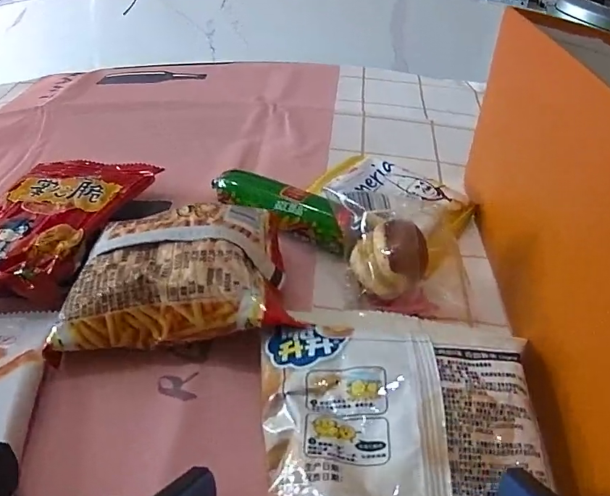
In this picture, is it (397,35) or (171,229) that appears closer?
(171,229)

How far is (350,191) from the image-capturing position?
0.285m

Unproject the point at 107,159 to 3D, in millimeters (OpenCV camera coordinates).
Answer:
(-127, -61, 334)

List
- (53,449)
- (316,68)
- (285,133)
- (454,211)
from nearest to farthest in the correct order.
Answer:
(53,449) → (454,211) → (285,133) → (316,68)

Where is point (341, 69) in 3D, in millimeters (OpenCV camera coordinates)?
(30, -162, 473)

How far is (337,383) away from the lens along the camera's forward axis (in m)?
0.172

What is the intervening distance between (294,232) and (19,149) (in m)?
0.231

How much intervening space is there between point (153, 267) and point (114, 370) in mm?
42

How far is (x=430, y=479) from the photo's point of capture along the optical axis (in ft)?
0.464

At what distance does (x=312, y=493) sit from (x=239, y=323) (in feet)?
0.234

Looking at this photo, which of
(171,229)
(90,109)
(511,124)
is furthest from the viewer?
(90,109)

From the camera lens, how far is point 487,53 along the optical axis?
1.562m

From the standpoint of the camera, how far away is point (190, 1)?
1495 mm

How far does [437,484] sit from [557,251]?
100mm

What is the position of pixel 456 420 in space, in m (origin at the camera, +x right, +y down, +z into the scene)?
(0.046, 0.052, 0.156)

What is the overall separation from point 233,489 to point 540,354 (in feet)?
0.410

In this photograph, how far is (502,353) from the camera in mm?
178

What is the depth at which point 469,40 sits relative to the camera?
1.544m

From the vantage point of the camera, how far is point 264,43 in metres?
1.579

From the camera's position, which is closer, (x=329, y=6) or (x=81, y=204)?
(x=81, y=204)

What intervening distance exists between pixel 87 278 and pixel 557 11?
1562 mm

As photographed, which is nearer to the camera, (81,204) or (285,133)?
(81,204)

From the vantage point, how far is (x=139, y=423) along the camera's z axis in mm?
180
